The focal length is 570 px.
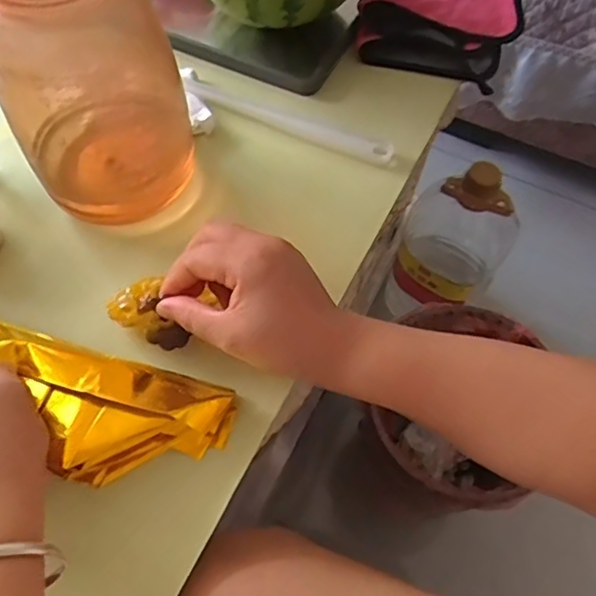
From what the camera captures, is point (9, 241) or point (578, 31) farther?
point (578, 31)

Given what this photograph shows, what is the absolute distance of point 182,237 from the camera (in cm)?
46.5

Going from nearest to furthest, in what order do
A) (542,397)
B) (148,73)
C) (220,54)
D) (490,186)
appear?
(542,397) < (148,73) < (220,54) < (490,186)

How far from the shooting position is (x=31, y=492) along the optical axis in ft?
0.927

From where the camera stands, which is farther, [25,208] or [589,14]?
[589,14]

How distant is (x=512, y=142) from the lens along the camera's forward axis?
1.128 metres

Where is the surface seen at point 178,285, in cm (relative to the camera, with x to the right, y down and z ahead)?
(-7.6, -0.8, 36.2)

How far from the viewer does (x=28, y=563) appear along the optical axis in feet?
0.868

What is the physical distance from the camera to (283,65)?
1.870 feet

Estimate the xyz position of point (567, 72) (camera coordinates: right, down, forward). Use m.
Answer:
(0.438, -0.366, 0.904)

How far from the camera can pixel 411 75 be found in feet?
1.850

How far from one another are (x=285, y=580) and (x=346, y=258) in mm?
236

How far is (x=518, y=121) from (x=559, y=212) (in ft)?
0.680

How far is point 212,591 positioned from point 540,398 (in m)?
0.227

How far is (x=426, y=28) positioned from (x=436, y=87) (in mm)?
56

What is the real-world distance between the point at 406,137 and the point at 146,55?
0.290 m

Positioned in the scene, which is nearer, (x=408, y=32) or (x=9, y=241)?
(x=9, y=241)

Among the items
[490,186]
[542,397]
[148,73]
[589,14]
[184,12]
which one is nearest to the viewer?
[542,397]

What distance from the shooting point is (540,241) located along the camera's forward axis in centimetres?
113.4

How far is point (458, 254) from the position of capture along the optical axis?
0.973 metres

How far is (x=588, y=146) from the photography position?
1028 mm

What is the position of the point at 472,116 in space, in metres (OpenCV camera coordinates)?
(0.351, -0.365, 1.127)

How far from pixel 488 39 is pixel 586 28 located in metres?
0.379
